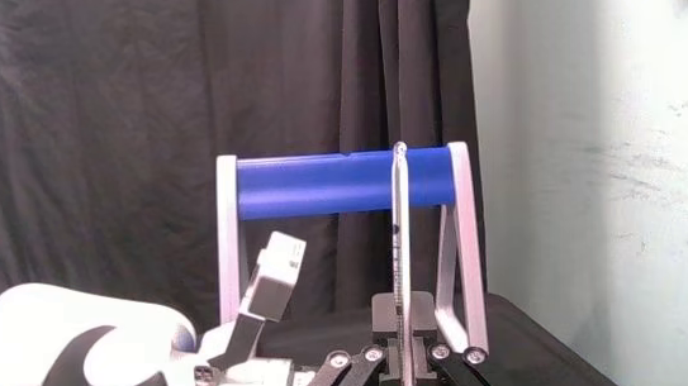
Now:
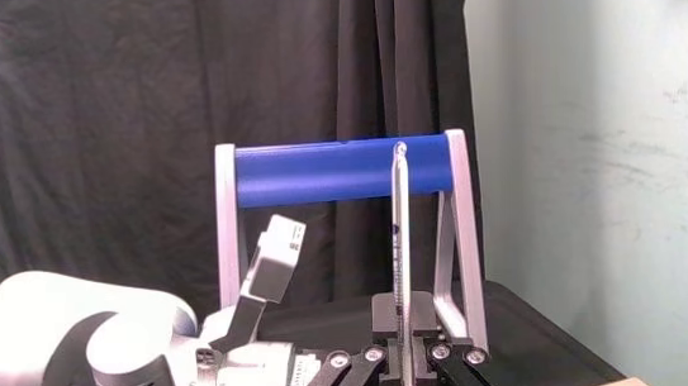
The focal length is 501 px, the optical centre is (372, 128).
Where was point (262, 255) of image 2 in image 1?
[262, 273]
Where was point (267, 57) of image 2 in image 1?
[271, 65]
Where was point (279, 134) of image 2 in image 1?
[282, 143]
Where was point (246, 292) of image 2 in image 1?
[245, 310]
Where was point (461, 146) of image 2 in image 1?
[464, 158]
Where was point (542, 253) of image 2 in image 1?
[545, 265]
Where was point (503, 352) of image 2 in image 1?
[506, 368]
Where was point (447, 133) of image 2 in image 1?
[450, 146]
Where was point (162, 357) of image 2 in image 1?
[160, 374]
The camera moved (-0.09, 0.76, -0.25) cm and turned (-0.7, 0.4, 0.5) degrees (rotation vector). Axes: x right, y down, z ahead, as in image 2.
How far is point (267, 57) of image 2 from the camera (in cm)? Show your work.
Same point in image 1: (271, 65)
Lens distortion: small
Without the rotation = (271, 65) rotated by (0.7, -0.4, -0.5) degrees = (267, 60)
Disparity in y = 60 - 57 = 3 px, too small to triangulate
Depth: about 122.4 cm
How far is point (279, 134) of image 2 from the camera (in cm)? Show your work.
Same point in image 1: (282, 143)
Lens distortion: small
Without the rotation = (282, 143) rotated by (0.7, -0.4, -0.5) degrees = (279, 138)
Disparity in y = 138 - 134 = 4 px, too small to triangulate
Depth: about 123.7 cm
